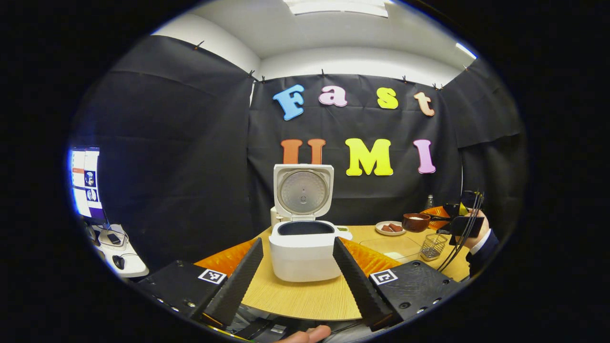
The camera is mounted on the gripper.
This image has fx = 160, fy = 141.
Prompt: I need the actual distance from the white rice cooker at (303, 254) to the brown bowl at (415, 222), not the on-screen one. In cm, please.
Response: 28.6

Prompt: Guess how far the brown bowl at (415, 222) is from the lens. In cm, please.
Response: 28.0

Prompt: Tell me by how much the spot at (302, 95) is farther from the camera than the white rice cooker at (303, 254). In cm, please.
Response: 75.2

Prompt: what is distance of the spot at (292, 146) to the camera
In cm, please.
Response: 106.4

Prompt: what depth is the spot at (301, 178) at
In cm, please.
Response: 55.8

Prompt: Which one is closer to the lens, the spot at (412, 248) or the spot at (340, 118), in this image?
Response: spot at (412, 248)

